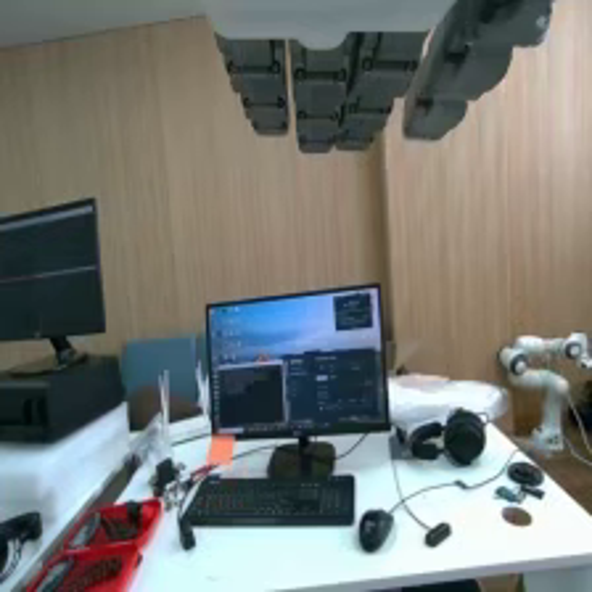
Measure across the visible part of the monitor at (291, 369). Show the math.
Actual size ≈ 53.8 cm
Edges: (210, 376), (384, 362)
Size in pixels = √((384 − 210)² + (376 − 362)²) = 175 px
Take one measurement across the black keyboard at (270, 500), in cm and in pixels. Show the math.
Actual size ≈ 43.2 cm
Edges: (194, 500), (352, 500)
Size in pixels = 352 − 194 = 158 px
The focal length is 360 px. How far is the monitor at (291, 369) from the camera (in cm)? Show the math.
Distance from the camera = focal length × actual size / size in pixels = 360 × 53.8 / 175 = 110.7 cm
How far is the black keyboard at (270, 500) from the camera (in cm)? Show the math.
Distance from the camera = focal length × actual size / size in pixels = 360 × 43.2 / 158 = 98.4 cm
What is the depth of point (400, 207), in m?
2.479
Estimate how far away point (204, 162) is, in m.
2.851
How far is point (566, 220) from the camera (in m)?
2.566
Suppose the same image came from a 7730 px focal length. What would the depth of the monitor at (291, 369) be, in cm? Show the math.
Distance from the camera = focal length × actual size / size in pixels = 7730 × 53.8 / 175 = 2376.4 cm
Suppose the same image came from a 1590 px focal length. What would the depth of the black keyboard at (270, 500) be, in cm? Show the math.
Distance from the camera = focal length × actual size / size in pixels = 1590 × 43.2 / 158 = 434.7 cm
